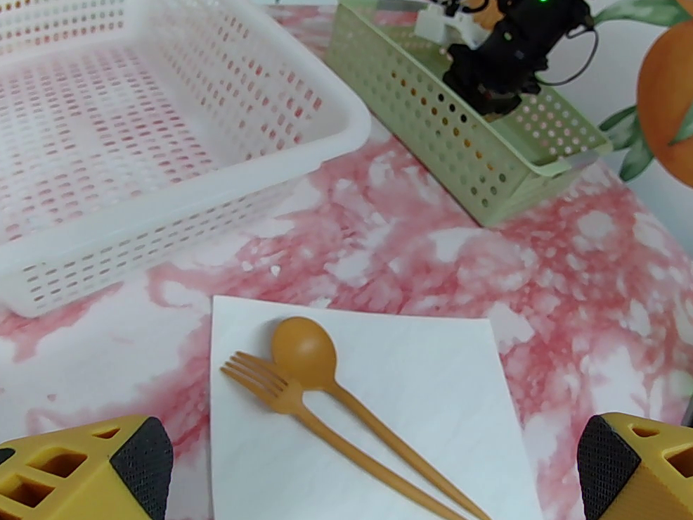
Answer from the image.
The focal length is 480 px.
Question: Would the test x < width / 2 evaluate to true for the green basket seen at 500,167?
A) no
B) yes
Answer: A) no

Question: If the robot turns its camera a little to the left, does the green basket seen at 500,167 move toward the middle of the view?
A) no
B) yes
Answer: A) no

